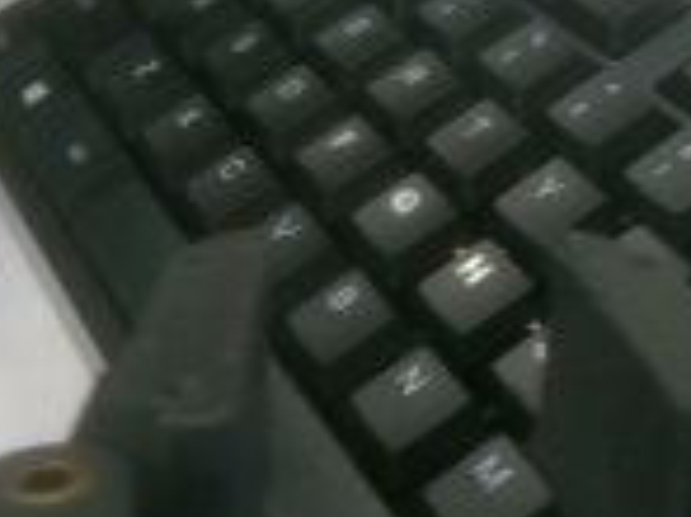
Operator: i need the depth for the spot at (618, 232)
(in mm) A rough figure will do. Tell me briefly.
Robot: Roughly 162 mm.
Operator: nearer the camera? the spot at (585, 336) or the spot at (524, 35)
Tell me briefly.
Robot: The spot at (585, 336), by the look of it.
Operator: The spot at (594, 420) is how far from the camera, in mm? A rough figure will do. Answer in a sentence.
Robot: It's roughly 89 mm from the lens.
Operator: The spot at (387, 129) or the spot at (651, 500), which one's closer? Tell me briefly.
Robot: The spot at (651, 500), it seems.
Operator: Tell me if the spot at (251, 58) is nearer to the camera than 400 mm.
Robot: yes
Operator: how far between the spot at (594, 420) and the spot at (251, 58)
(in mm) A rough figure will do. Tell me briefly.
Robot: Around 132 mm, point to point.
Operator: How far is the spot at (387, 129) to the spot at (618, 232), in mm? A rough figure will do. Tell me briefly.
Robot: Approximately 47 mm.
